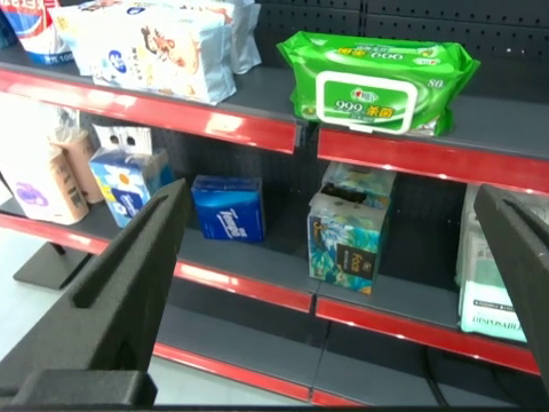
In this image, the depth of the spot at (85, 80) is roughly 61.1 centimeters.
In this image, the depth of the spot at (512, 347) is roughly 62.4 centimeters.
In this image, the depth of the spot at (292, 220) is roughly 91.8 centimeters.
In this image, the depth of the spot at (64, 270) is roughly 158.4 centimeters.
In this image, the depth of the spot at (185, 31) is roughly 47.7 centimeters.
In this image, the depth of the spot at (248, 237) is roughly 86.3 centimeters.
